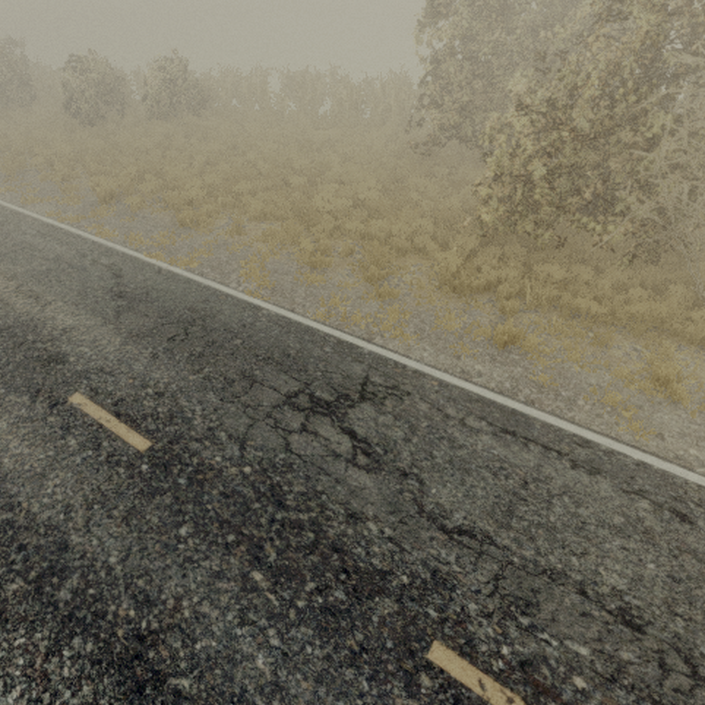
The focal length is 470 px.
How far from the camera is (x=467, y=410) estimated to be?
22.8 feet

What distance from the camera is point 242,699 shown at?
162 inches

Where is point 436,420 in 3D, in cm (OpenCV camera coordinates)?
(115, 94, 674)

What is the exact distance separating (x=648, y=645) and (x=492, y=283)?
21.3 feet

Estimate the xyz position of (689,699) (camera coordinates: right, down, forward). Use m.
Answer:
(2.82, 2.93, 4.33)

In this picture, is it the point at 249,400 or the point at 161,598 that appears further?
the point at 249,400

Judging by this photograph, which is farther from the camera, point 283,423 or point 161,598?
point 283,423

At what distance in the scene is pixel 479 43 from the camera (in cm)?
1306

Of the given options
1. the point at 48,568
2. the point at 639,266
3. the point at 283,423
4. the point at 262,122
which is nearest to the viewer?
the point at 48,568

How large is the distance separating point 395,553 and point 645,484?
326 cm

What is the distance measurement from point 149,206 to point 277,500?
10799 millimetres

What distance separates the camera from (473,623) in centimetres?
468

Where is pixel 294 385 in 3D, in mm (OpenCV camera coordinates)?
(-911, 499, 7166)

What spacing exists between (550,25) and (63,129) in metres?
18.6

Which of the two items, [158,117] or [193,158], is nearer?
[193,158]

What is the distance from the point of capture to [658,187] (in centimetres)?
896

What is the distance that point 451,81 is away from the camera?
13.4 m

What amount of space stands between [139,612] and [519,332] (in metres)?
6.76

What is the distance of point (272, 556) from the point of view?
5066mm

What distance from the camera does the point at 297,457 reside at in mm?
6095

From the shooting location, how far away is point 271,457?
6.08m

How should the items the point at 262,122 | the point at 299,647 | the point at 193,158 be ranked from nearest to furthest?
the point at 299,647 < the point at 193,158 < the point at 262,122
